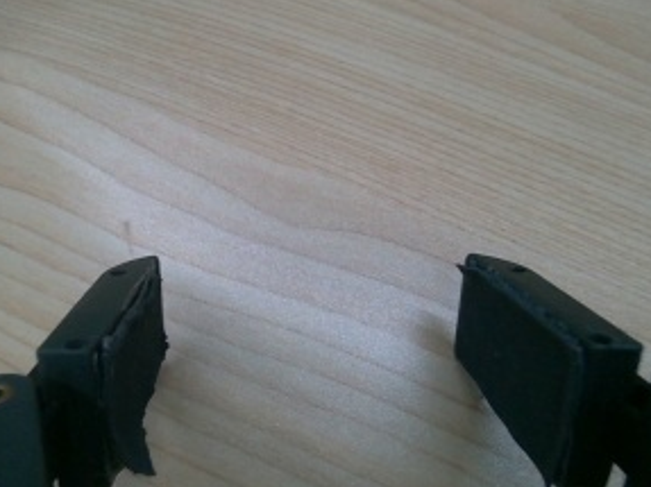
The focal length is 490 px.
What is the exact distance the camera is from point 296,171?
0.131 m

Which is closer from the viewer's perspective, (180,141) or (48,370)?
(48,370)

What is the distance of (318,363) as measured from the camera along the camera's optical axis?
10.5 centimetres

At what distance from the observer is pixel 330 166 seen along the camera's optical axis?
133mm

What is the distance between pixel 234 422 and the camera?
9.7 centimetres

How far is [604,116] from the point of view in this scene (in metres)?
0.149

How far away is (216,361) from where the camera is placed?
10.4 cm

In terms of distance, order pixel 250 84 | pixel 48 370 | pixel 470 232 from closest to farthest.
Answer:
pixel 48 370
pixel 470 232
pixel 250 84

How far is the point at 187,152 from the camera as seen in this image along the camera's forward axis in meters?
0.132

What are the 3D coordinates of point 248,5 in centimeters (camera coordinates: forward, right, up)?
(16.5, -2.6, 8.0)

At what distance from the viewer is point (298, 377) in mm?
104

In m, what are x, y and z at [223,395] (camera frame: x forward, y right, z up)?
(0.100, -0.021, -0.032)

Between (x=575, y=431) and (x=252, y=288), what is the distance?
69 mm

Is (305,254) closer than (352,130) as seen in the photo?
Yes

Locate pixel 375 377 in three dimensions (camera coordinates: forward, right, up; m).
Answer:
(0.105, 0.010, -0.028)

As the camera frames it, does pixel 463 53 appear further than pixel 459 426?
Yes

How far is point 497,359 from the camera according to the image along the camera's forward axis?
8.1cm

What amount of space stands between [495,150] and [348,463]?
0.297ft

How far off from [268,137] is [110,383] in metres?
0.091

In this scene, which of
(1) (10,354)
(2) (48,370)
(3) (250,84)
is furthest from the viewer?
(3) (250,84)

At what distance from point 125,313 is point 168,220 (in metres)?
0.054

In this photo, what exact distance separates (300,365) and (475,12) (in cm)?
13.2
